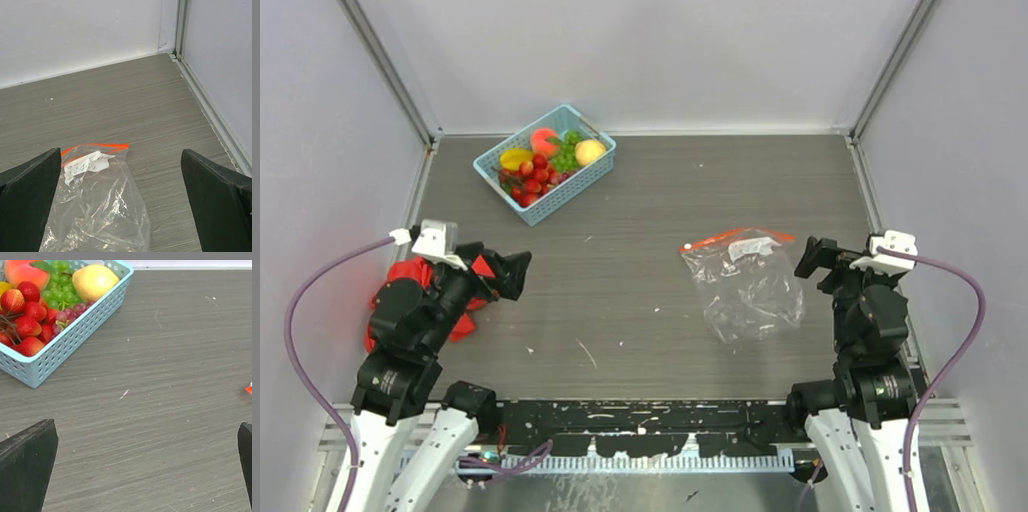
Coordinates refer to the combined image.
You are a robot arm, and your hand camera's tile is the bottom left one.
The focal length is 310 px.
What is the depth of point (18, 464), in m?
0.106
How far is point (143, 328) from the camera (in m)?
0.609
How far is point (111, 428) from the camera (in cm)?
47.2
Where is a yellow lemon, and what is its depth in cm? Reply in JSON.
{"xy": [94, 280], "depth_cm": 54.5}
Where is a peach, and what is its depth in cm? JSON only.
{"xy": [25, 267], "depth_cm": 52.3}
